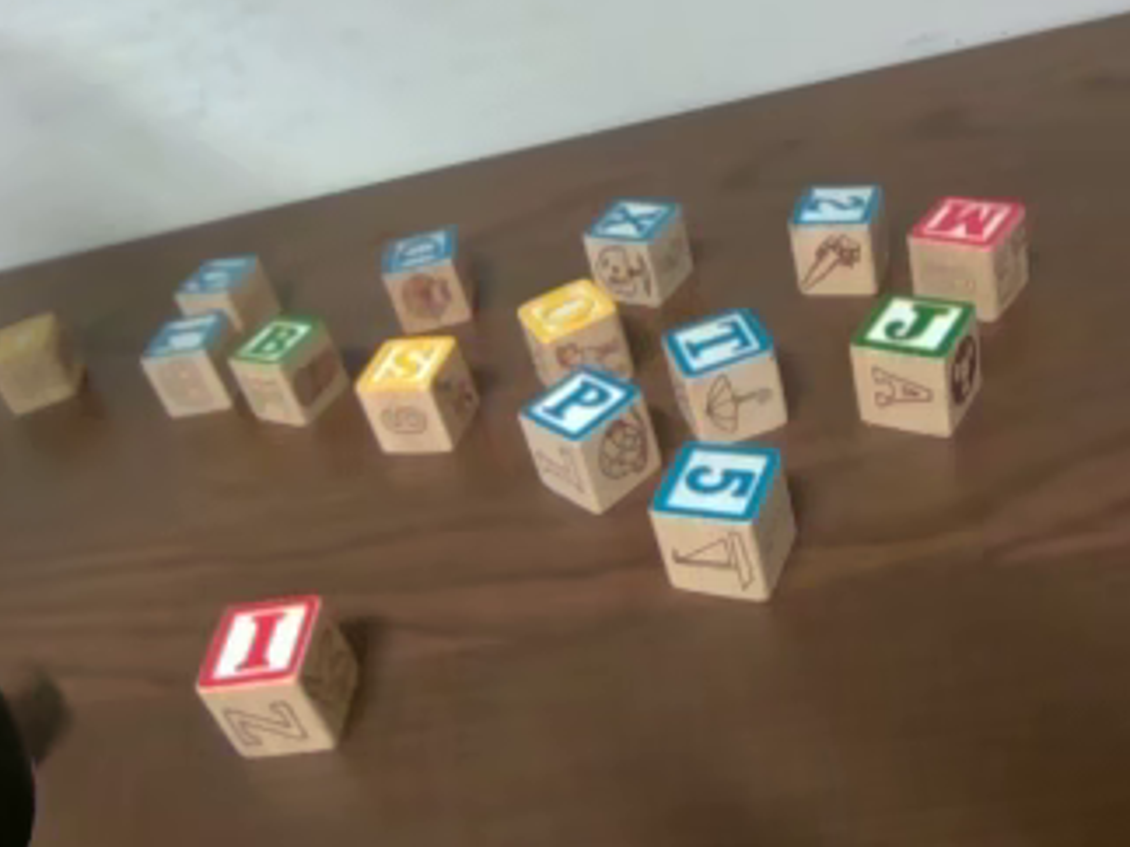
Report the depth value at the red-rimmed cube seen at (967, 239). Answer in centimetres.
38 cm.

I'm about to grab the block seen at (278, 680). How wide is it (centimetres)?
4 cm.

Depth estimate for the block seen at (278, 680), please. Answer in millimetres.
292 mm.

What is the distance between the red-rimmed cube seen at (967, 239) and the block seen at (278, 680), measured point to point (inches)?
10 in.

